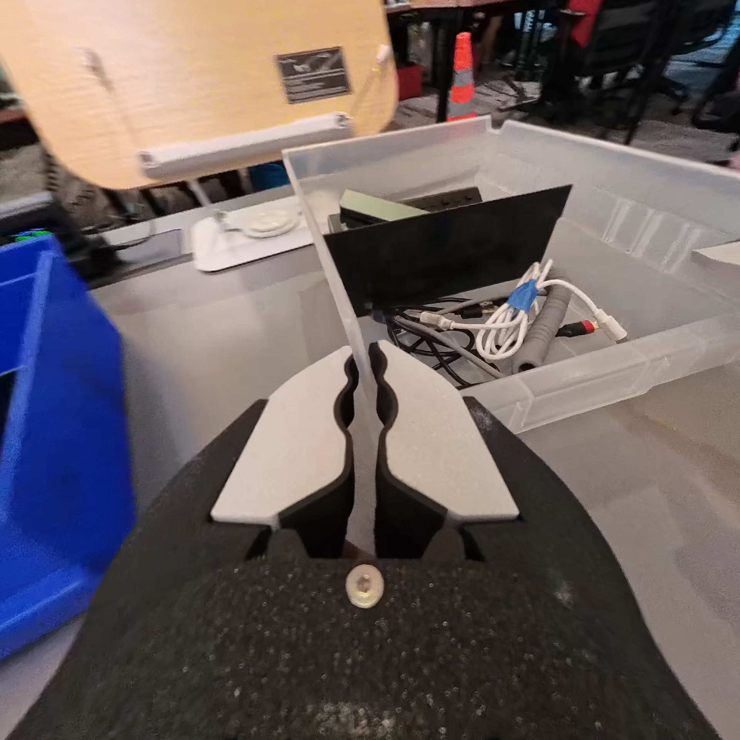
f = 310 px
Question: Where along the depth axis is the spot at pixel column 334, row 53, counting from the camera in cm?
Answer: 31.6 centimetres.

Question: Where along the depth axis is the spot at pixel column 424, row 38, counting from the camera in cm?
Answer: 366.0 centimetres.

Question: Where along the depth axis is the spot at pixel column 103, row 61, counting from the camera in cm?
Answer: 27.1 centimetres.

Question: Where along the depth axis is the spot at pixel column 375, row 18, counting from the camera in cm?
Answer: 31.6 centimetres.

Question: Where along the depth axis is the spot at pixel column 730, row 140, counting from the camera in cm?
Answer: 205.0 centimetres.

Question: Where along the depth axis is the spot at pixel column 622, row 584, counting from the camera in cm?
Answer: 5.3 centimetres.

Question: How far away from the viewer does the spot at pixel column 396, row 512 sit in cm?
Answer: 7.2 centimetres.

Question: Measure the straight-line distance from the spot at pixel column 103, row 61 to the spot at pixel column 396, row 512. (in cm)
Answer: 43.4 centimetres.

